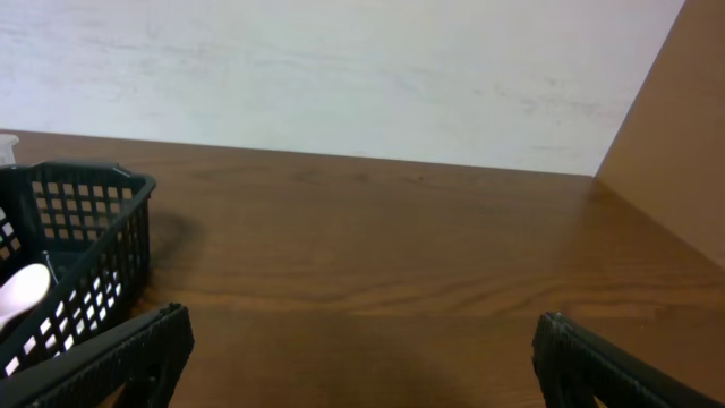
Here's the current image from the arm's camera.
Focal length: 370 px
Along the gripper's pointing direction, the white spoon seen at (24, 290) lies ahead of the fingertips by 15.7 centimetres.
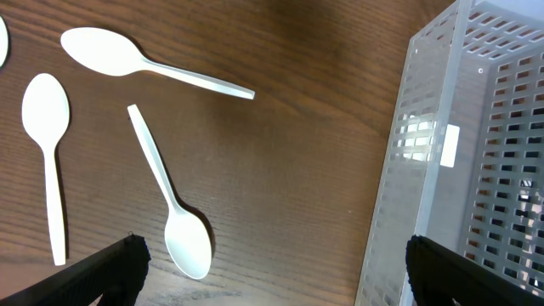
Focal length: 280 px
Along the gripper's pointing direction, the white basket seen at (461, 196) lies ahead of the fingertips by 17.8 centimetres.
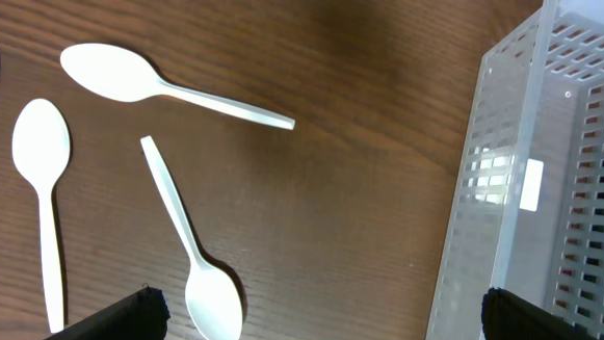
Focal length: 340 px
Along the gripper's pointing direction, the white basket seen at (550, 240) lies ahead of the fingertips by 18.0 centimetres.
